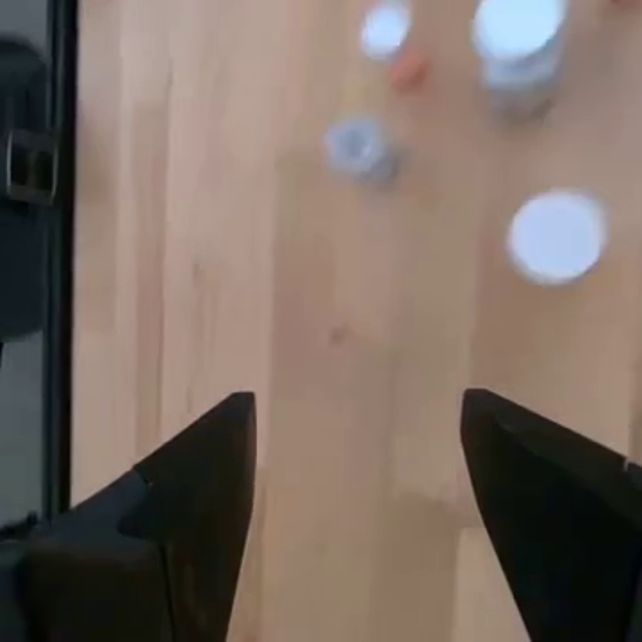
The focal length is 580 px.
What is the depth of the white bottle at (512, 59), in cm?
27.9
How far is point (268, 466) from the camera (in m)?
0.42
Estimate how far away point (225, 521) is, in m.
0.08
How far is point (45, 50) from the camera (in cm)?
48.4
